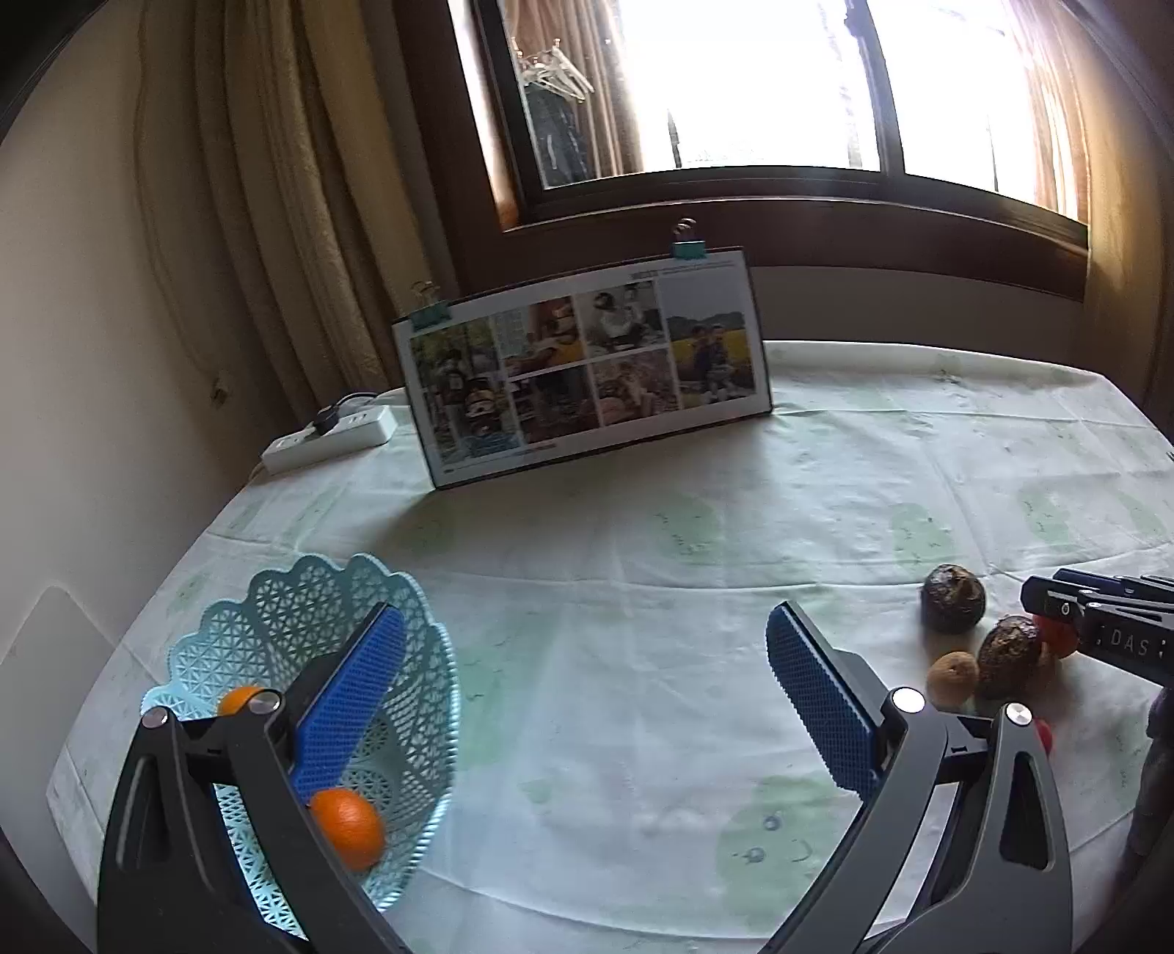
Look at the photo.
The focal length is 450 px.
**Question:** Give an estimate of the distance between the photo board at (x=580, y=366) and the white power strip at (x=331, y=440). Spell it out.
**Answer:** Thirty-one centimetres.

**Question:** Find the true width of the photo board at (x=580, y=366). Spell it out.
**Answer:** Fourteen centimetres.

**Question:** Estimate depth: the white power strip at (x=331, y=440). Spell it out.
**Answer:** Forty-six centimetres.

**Question:** please estimate depth for the photo board at (x=580, y=366)
Spell it out.
**Answer:** Thirty-four centimetres.

